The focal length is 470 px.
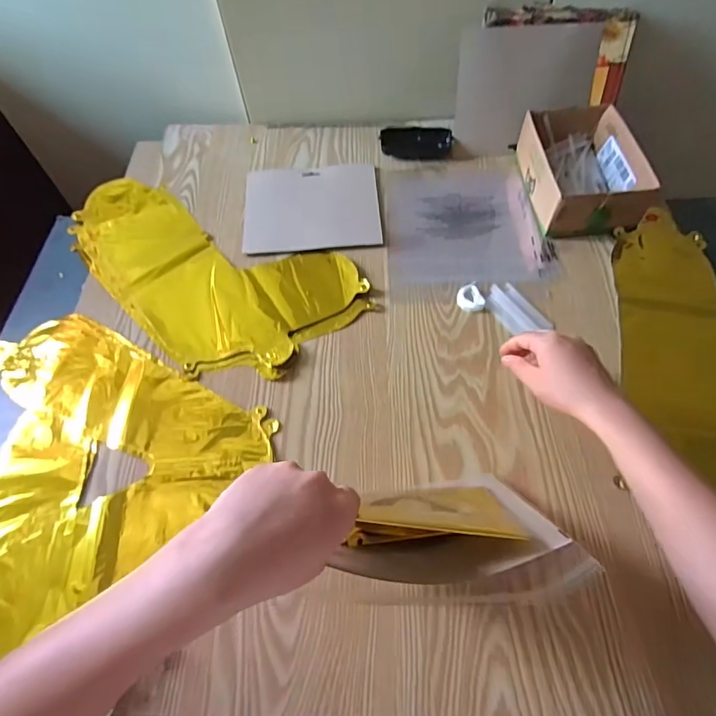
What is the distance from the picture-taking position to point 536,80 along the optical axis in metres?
0.683

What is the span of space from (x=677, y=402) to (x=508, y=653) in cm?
34.2

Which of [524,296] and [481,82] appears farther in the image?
[481,82]

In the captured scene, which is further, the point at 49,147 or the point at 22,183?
the point at 22,183

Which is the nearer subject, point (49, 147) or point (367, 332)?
point (367, 332)

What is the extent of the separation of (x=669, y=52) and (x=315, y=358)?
2.477 ft

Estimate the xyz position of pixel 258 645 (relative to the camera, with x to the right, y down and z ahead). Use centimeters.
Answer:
(-8.7, 25.0, 40.4)

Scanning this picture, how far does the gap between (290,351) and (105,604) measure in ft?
1.135

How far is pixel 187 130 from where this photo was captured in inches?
31.62

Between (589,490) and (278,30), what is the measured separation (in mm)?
751

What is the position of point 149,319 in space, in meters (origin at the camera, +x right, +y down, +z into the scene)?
(-0.268, -0.050, 0.598)

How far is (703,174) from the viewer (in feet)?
2.638

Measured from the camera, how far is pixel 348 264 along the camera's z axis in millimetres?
621

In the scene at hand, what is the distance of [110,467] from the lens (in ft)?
1.631

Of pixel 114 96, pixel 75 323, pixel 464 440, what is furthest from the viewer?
pixel 114 96

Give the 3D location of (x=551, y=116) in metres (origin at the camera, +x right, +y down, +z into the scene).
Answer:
(0.283, -0.353, 0.680)

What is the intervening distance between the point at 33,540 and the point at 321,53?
29.39 inches

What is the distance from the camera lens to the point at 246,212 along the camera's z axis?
693mm

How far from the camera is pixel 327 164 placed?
2.450 feet

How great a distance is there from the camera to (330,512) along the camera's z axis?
26.5cm

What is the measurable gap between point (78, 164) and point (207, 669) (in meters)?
1.029

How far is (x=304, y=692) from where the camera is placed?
15.13 inches

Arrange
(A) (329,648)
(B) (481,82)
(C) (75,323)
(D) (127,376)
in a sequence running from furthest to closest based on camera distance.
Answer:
(B) (481,82) → (C) (75,323) → (D) (127,376) → (A) (329,648)
